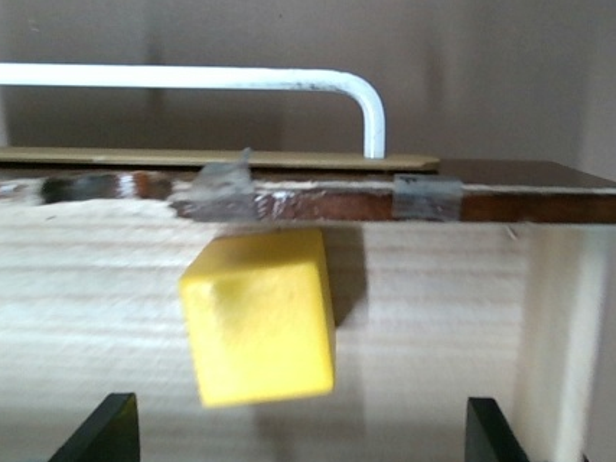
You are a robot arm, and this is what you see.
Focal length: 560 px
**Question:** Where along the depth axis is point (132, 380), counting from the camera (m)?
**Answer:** 0.269m

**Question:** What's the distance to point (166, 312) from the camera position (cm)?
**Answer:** 25.8cm

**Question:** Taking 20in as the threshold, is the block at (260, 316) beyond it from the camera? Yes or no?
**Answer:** No

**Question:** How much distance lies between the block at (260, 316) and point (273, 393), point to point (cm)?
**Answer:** 3.0cm

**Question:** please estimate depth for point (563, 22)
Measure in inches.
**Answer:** 12.5in

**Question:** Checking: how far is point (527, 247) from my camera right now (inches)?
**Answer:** 9.4in

